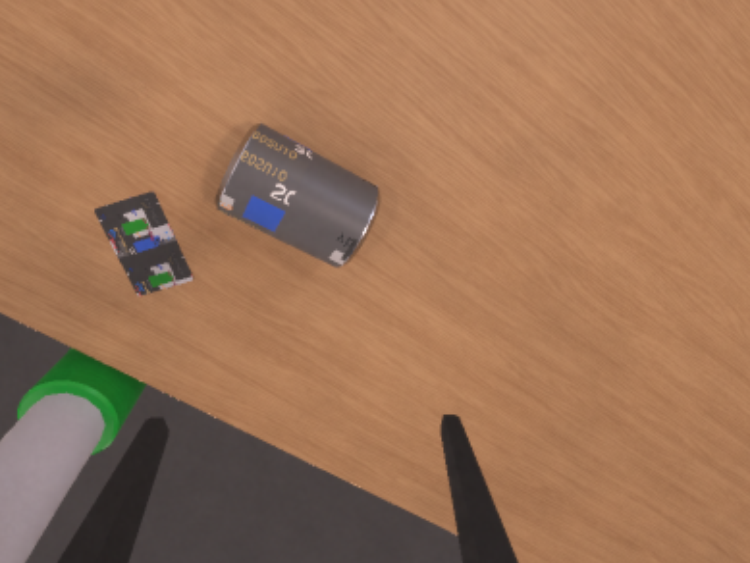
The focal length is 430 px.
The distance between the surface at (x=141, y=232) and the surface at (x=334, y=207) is 18 centimetres.
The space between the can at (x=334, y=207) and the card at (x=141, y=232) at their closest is 6 centimetres.
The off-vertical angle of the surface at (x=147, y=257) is 90 deg.
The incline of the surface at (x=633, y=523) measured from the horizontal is 0 deg.
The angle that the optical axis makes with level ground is 65 deg.
